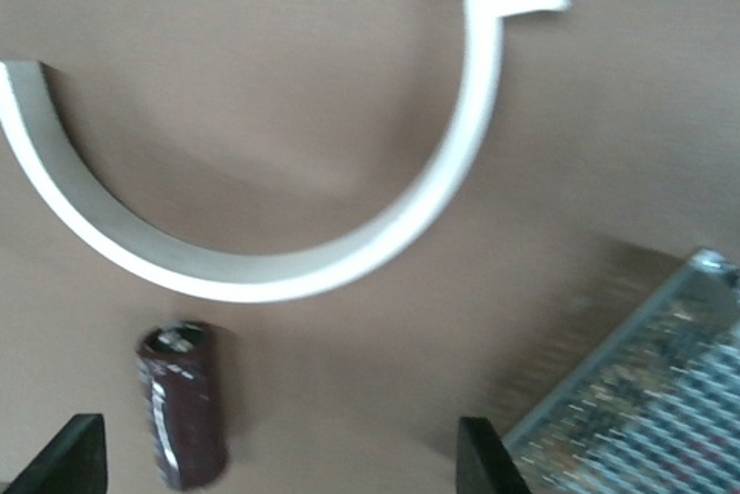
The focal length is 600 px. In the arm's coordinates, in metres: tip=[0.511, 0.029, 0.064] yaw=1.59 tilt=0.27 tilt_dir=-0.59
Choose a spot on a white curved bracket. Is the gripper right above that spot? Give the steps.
White curved bracket: pixel (162, 259)
Spot straight below the gripper: (320, 327)
Offset right in the image ≈ -0.054 m
Offset up in the image ≈ 0.034 m
Image right, in the arm's axes = (cos(yaw), sin(yaw)) = (cos(1.59), sin(1.59)) = (-0.019, 1.000)
Image up, in the arm's axes = (-sin(yaw), cos(yaw)) = (-1.000, -0.019)
Move = offset right × image right + offset up × image up = -0.054 × (-0.019, 1.000) + 0.034 × (-1.000, -0.019) = (-0.033, -0.055) m
Target = tip + move = (0.511, 0.029) + (-0.033, -0.055) = (0.478, -0.026) m
Distance to move = √((-0.033)² + (-0.055)²) = 0.064 m
Lined up (within 0.02 m)? 0.064 ≥ 0.02, so no
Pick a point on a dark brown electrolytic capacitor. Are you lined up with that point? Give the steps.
Dark brown electrolytic capacitor: pixel (179, 362)
Spot straight below the gripper: (320, 327)
Offset right in the image ≈ -0.051 m
Offset up in the image ≈ -0.007 m
Image right, in the arm's axes = (cos(yaw), sin(yaw)) = (cos(1.59), sin(1.59)) = (-0.019, 1.000)
Image up, in the arm's axes = (-sin(yaw), cos(yaw)) = (-1.000, -0.019)
Move = offset right × image right + offset up × image up = -0.051 × (-0.019, 1.000) + (-0.007) × (-1.000, -0.019) = (0.008, -0.051) m
Target = tip + move = (0.511, 0.029) + (0.008, -0.051) = (0.519, -0.022) m
Distance to move = √(0.008² + (-0.051)²) = 0.052 m
Lined up (within 0.02 m)? 0.052 ≥ 0.02, so no
